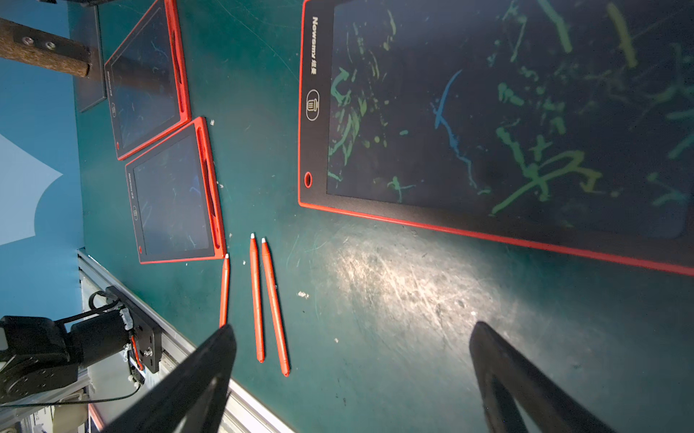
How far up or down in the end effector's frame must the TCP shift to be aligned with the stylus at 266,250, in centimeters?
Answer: down: 4.8 centimeters
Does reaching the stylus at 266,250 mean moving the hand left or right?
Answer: left
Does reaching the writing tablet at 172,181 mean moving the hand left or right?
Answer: left
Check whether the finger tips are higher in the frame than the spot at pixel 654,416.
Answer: yes
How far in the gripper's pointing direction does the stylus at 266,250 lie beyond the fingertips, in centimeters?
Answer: approx. 11.9 centimeters
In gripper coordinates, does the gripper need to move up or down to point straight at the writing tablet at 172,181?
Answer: down
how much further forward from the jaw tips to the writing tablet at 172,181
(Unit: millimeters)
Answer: approx. 222 millimeters
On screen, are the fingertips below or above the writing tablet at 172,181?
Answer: below
